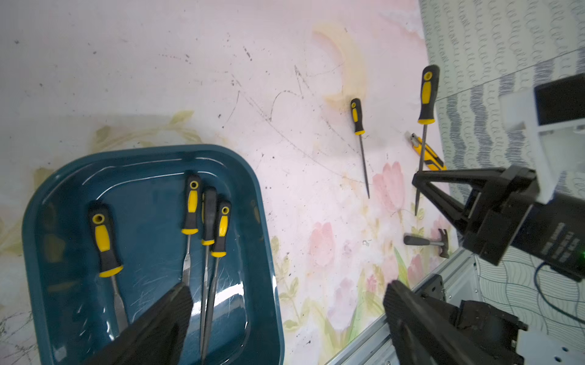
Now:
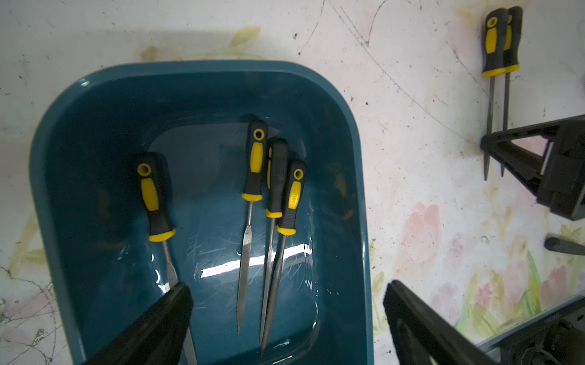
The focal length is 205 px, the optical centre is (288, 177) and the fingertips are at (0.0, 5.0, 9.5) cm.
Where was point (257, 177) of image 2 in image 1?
[194, 216]
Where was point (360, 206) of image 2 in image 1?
[265, 233]
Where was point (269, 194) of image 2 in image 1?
[204, 227]
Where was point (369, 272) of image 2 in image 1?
[279, 280]
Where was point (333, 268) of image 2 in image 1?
[256, 279]
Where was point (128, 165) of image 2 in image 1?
[80, 215]
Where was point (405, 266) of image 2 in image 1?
[313, 270]
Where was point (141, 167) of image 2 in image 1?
[96, 217]
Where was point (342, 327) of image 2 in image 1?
[268, 326]
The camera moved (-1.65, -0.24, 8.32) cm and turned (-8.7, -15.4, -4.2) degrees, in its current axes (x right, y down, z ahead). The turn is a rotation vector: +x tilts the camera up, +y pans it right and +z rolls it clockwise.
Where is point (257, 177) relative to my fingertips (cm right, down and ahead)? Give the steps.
Match in image 1: (194, 216)
Lens distortion: small
Corrected for the turn = (194, 216) rotated by (8.7, 15.4, 4.2) degrees = (254, 178)
Parallax in x = 254 − 257 = -3 px, too small to triangulate
Estimated depth ≈ 16.5 cm
Right of the camera = (x − centre x) × depth ÷ focal length = (257 − 288) × 16.5 ÷ 205 = -2.5 cm
Down from the camera = (y − centre y) × depth ÷ focal length = (177 − 177) × 16.5 ÷ 205 = 0.0 cm
From the fingertips = (right, down, depth) − fingertips = (-2.5, 0.0, 16.5) − (0.0, 5.0, 9.5) = (-2.5, -5.0, 7.0) cm
Between the fingers? no
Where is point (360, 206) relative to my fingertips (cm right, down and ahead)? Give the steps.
Match in image 1: (265, 233)
Lens distortion: small
Corrected for the turn = (265, 233) rotated by (8.7, 15.4, 4.2) degrees = (318, 201)
Parallax in x = 318 − 360 = -42 px
Pixels from centre = 318 − 288 = 30 px
Depth = (focal length × move right − pixels from centre × move ahead) ÷ parallax = (205 × (-1.65) − 30 × 8.32) ÷ (-42) = (-338.25 − 249.6) ÷ (-42) = -587.85 ÷ (-42) = 14.0 cm
Right of the camera = (x − centre x) × depth ÷ focal length = (360 − 288) × 14.0 ÷ 205 = 4.9 cm
Down from the camera = (y − centre y) × depth ÷ focal length = (206 − 177) × 14.0 ÷ 205 = 2.0 cm
From the fingertips = (right, down, depth) − fingertips = (4.9, 2.0, 14.0) − (0.0, 5.0, 9.5) = (4.9, -3.0, 4.5) cm
Between the fingers? no
